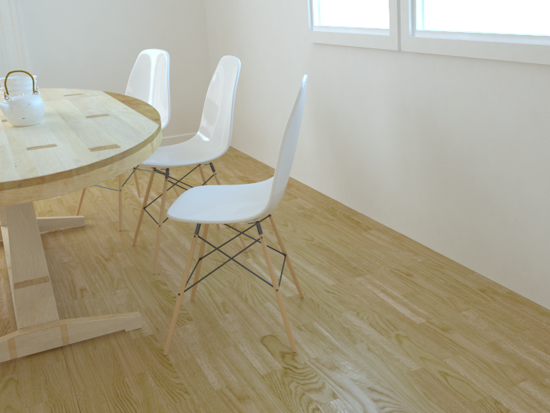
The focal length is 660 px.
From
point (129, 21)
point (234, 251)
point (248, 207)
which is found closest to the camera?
point (248, 207)

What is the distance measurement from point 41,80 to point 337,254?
300 centimetres

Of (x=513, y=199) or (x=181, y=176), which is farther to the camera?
(x=181, y=176)

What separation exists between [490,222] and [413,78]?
73 centimetres

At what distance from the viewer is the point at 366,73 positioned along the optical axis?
3.22 metres

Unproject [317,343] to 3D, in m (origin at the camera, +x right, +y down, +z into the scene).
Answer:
(0.15, 0.47, 2.30)

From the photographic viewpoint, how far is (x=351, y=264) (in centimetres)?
291

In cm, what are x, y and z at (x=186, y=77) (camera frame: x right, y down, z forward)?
(-73, -105, 537)

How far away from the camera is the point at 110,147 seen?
2.10 meters

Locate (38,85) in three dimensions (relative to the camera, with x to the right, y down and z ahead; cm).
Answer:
(-175, -90, 493)

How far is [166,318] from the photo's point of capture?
101 inches

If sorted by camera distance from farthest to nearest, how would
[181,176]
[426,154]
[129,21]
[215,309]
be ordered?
[129,21] → [181,176] → [426,154] → [215,309]

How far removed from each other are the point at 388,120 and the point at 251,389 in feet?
5.09

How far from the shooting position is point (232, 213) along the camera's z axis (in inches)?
89.9

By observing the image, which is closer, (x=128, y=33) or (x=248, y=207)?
(x=248, y=207)

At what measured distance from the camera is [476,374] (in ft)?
6.72

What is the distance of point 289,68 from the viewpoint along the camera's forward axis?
403 centimetres

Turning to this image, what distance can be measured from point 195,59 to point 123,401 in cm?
373

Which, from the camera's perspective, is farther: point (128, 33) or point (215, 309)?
point (128, 33)

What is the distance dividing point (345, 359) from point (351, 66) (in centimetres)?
168

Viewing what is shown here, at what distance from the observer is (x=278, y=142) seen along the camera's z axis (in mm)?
4405

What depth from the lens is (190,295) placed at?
2737 mm

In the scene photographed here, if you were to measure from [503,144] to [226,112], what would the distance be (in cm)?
129
